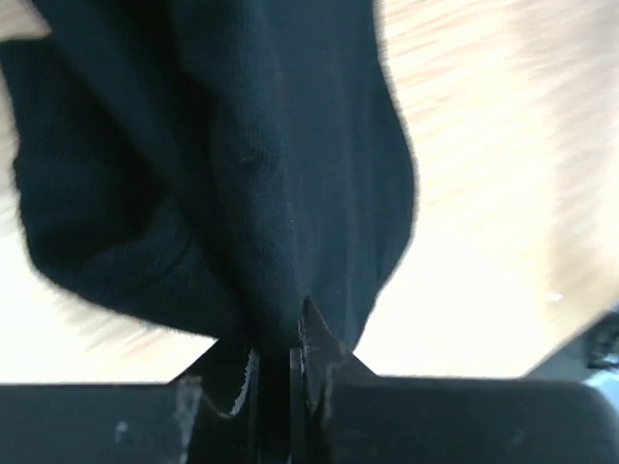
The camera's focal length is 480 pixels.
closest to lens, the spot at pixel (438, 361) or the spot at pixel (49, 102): The spot at pixel (49, 102)
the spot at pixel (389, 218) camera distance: 30.7cm
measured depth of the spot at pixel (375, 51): 27.6cm
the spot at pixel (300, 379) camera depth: 8.1cm
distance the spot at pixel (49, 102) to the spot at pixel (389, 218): 19.9cm
